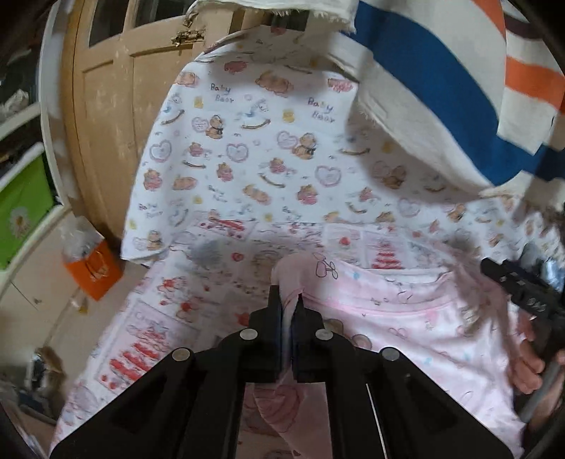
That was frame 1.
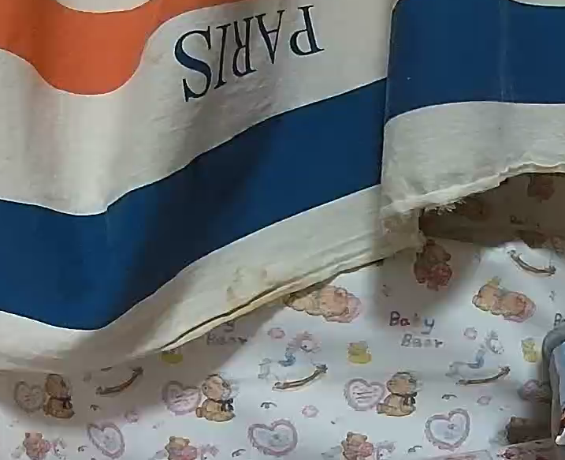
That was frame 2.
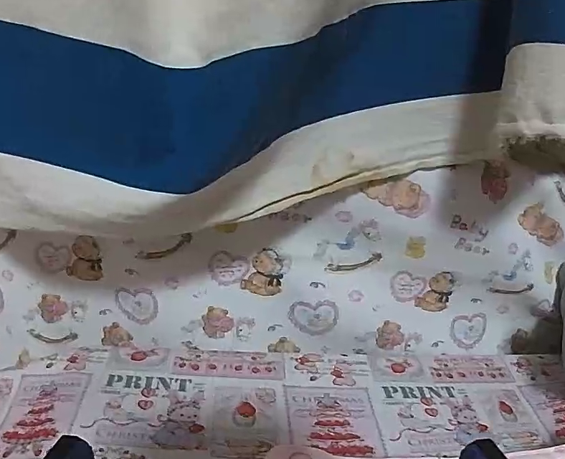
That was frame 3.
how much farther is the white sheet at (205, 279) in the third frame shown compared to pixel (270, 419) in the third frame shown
0.069 meters

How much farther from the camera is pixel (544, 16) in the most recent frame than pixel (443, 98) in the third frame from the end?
0.051 meters

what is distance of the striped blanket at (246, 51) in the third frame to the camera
0.181 meters

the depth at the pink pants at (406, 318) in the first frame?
0.155 meters

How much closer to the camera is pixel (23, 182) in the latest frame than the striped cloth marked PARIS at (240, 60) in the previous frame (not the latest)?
0.072 meters

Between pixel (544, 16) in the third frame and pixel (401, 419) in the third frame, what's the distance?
0.237 meters

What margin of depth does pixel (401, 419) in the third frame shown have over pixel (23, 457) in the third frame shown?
0.059 meters

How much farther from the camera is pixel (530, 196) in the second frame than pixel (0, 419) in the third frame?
0.204 meters

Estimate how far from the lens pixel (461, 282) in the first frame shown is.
0.194 meters

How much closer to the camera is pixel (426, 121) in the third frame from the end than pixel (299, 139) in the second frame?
0.160 meters

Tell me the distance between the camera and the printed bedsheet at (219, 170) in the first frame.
0.314 meters

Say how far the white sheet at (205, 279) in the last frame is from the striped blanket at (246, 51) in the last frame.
0.167 meters

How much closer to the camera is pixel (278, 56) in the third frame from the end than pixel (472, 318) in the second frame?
0.096 meters

